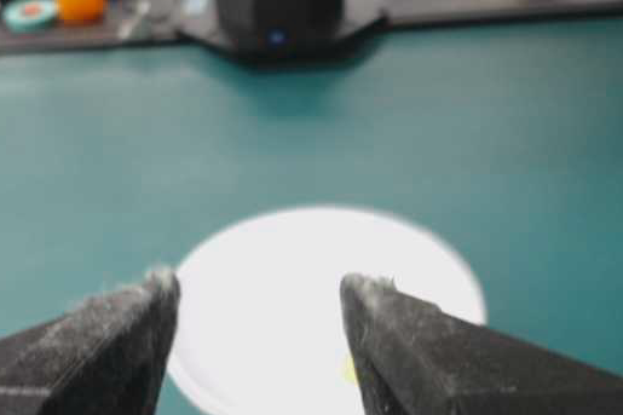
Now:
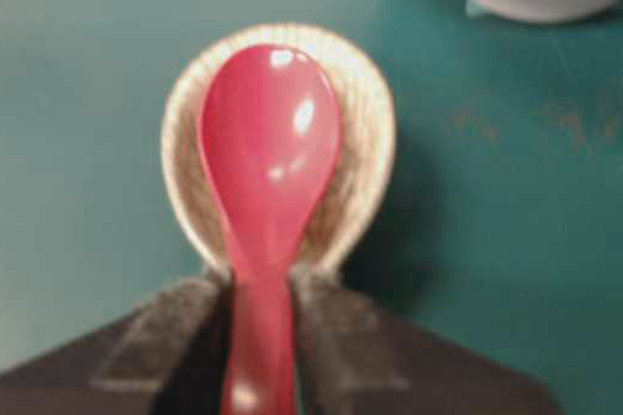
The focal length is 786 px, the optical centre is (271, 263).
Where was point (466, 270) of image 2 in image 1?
out of view
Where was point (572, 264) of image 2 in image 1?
out of view
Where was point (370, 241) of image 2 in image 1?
out of view
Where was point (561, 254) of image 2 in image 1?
out of view
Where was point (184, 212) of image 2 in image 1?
out of view
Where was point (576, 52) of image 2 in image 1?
out of view
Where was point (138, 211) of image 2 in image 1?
out of view
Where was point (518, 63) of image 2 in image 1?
out of view
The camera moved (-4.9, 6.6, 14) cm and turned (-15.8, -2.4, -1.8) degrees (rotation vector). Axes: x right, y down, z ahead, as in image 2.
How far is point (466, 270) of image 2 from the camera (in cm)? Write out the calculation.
In image 1: out of view, so can't triangulate
Depth ≈ 22.4 cm
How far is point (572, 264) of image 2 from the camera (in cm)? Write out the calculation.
In image 1: out of view, so can't triangulate
Depth ≈ 22.1 cm
